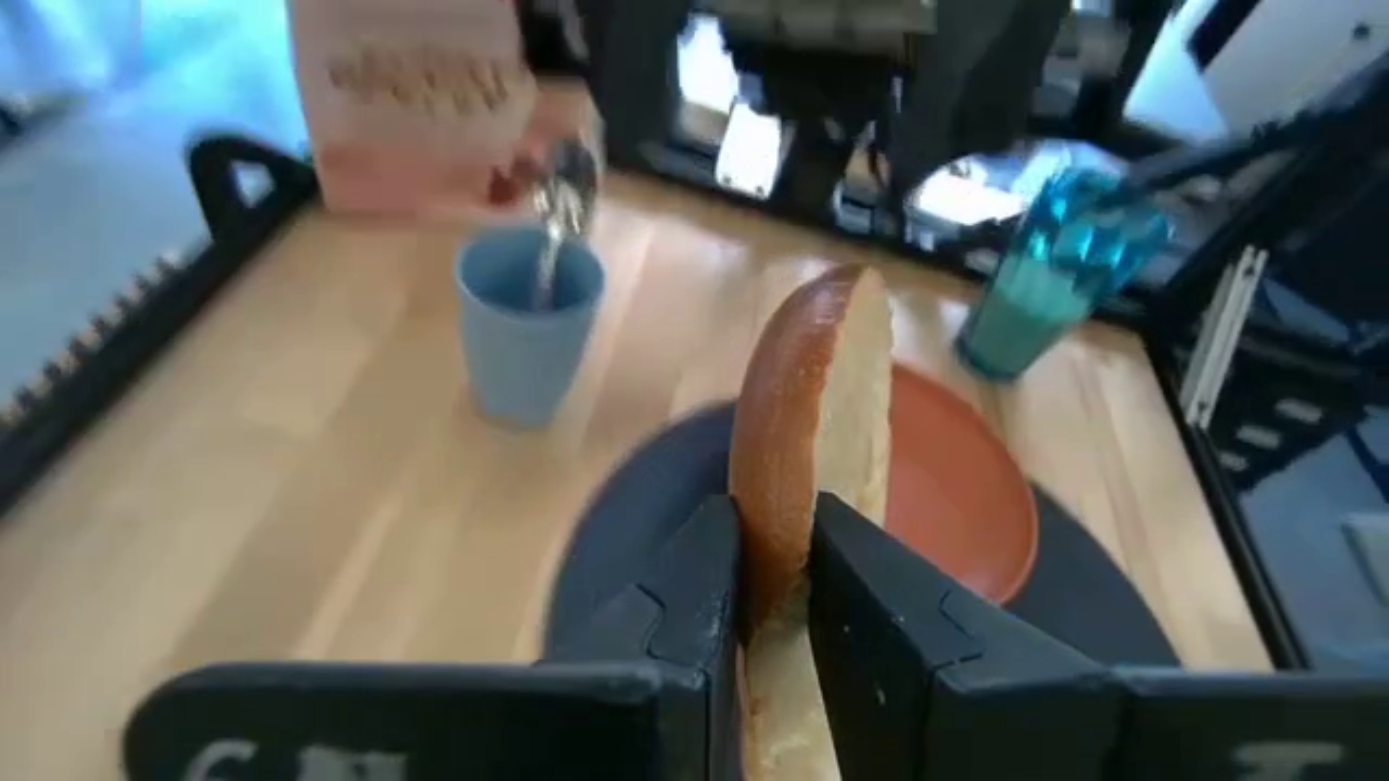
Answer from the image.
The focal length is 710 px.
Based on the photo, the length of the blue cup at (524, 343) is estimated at 11.7 cm.
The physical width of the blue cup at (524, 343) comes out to 6.7 cm.
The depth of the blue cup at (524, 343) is 35.8 cm.
